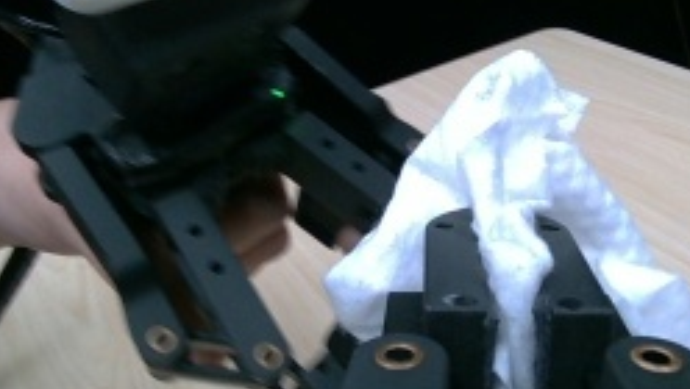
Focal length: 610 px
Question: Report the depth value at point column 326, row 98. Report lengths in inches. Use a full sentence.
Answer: Point column 326, row 98 sits 6.7 in from the camera.

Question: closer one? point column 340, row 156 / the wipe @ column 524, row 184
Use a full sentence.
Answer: Of the two, point column 340, row 156 and the wipe @ column 524, row 184, the one nearest the camera is the wipe @ column 524, row 184.

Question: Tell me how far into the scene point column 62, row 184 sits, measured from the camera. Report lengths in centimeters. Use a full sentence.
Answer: The z-distance from the camera to point column 62, row 184 is 14.2 cm.

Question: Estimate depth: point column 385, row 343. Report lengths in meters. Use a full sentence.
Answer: The estimated depth of point column 385, row 343 from the camera is 0.069 m.

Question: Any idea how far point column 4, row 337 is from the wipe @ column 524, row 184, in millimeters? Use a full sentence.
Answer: Measured point to point, point column 4, row 337 and the wipe @ column 524, row 184 are 369 mm apart.

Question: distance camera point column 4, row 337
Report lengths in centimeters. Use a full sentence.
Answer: The range from the camera to point column 4, row 337 is 37.7 cm.

